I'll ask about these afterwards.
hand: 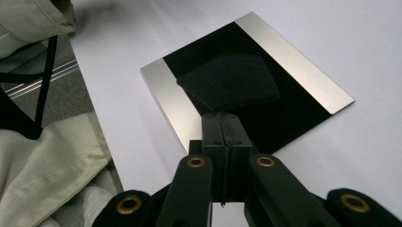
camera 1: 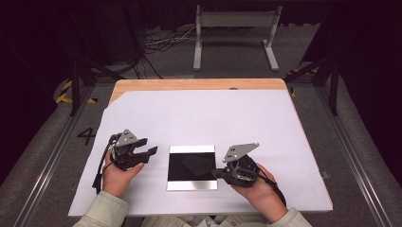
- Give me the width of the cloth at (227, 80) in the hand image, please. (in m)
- 0.09 meters.
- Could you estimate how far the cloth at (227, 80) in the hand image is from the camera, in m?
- 0.22 meters.
